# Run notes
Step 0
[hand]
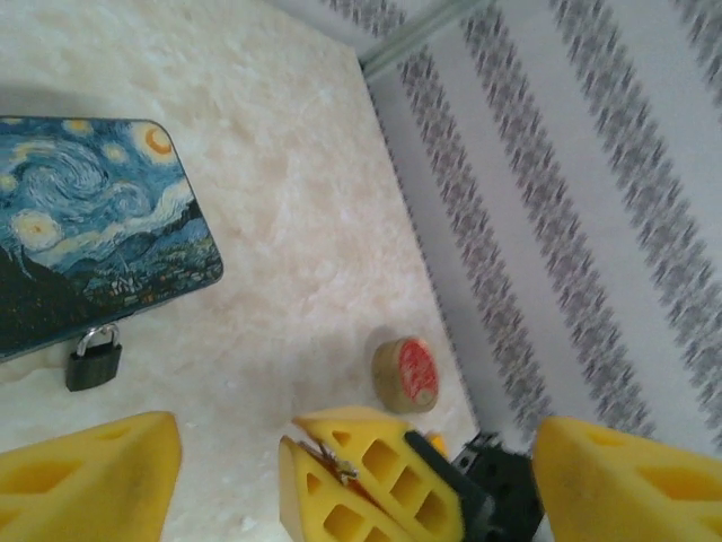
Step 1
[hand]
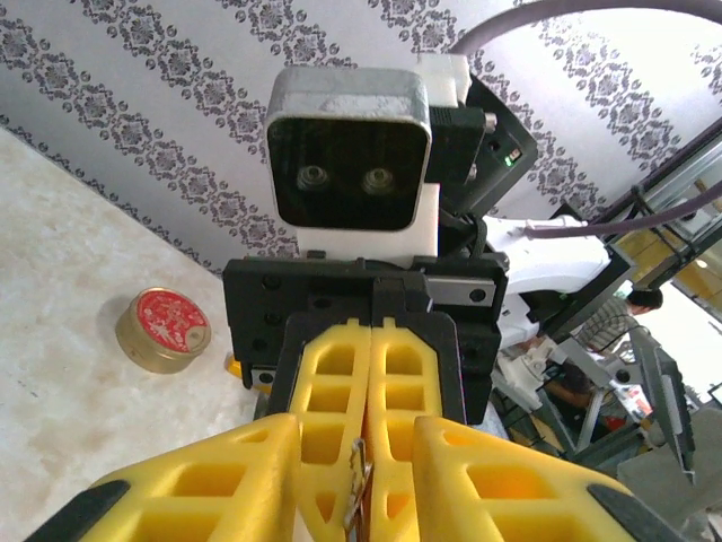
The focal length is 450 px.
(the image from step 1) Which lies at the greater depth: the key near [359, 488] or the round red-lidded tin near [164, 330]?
It's the round red-lidded tin.

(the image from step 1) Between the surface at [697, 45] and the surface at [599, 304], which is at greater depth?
It would be the surface at [697, 45].

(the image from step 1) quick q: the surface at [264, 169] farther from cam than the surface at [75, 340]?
yes

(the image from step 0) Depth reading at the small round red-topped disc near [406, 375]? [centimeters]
Approximately 54.7 cm.

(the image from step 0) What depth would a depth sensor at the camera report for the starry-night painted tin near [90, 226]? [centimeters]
Roughly 26.7 cm from the viewpoint.

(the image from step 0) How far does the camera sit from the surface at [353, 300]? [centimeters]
About 57.7 cm from the camera.

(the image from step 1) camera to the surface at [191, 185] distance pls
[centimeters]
Estimated at 70.6 cm.

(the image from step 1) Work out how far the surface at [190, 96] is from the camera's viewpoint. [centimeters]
It's about 64.4 cm away.

